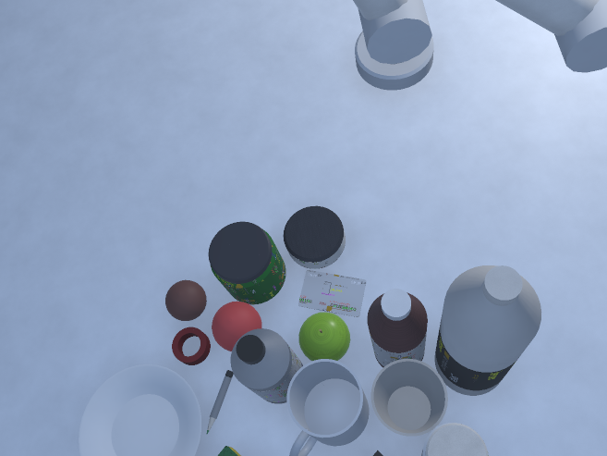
Say whether the bottle at pixel (485,327) sits closer to the lens than the card at pixel (333,293) does.
Answer:
Yes.
Find the depth of the pen at pixel (220,399). Use millimeters. Use a full sentence.
Answer:
The depth of the pen at pixel (220,399) is 813mm.
Work out how far the ball at pixel (186,301) is from the camera's viewpoint. Use millimeters. Use a full sentence.
Answer:
The estimated depth of the ball at pixel (186,301) from the camera is 828mm.
What depth does the camera see the spot at (412,392) at in millimeters? Use a full sentence.
Answer:
The range from the camera to the spot at (412,392) is 784mm.
Please tell me the depth of the spot at (360,31) as seen from the camera. Use millimeters. Use a full sentence.
Answer:
Seen from the camera, the spot at (360,31) lies at a depth of 1030mm.
Estimate the distance between the camera and the spot at (392,160). Use millimeters. Use a full sentence.
Answer:
In this image, the depth of the spot at (392,160) is roughly 925mm.
